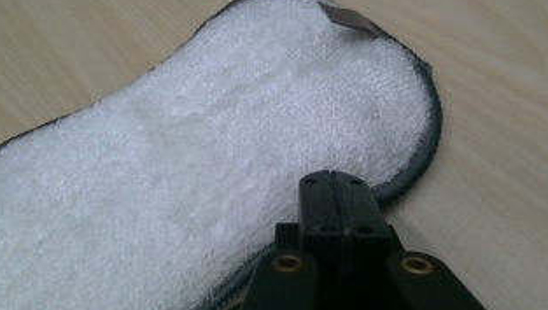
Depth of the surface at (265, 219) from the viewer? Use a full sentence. The scene depth at the surface at (265, 219) is 4.3 inches.
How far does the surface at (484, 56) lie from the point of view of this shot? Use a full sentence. The surface at (484, 56) lies at roughly 5.5 inches from the camera.
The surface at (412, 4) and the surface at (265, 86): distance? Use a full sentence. The direct distance between the surface at (412, 4) and the surface at (265, 86) works out to 3.1 inches.
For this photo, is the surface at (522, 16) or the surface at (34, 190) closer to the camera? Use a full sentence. Of the surface at (522, 16) and the surface at (34, 190), the camera is closer to the surface at (34, 190).
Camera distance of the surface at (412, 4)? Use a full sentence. By my estimate, the surface at (412, 4) is 6.2 inches from the camera.
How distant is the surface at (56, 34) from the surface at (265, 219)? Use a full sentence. The surface at (265, 219) and the surface at (56, 34) sit about 5.5 inches from each other.
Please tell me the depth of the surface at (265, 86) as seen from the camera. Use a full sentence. In this image, the depth of the surface at (265, 86) is roughly 5.0 inches.
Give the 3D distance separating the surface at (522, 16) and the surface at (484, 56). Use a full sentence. The estimated distance from the surface at (484, 56) to the surface at (522, 16) is 1.0 inches.
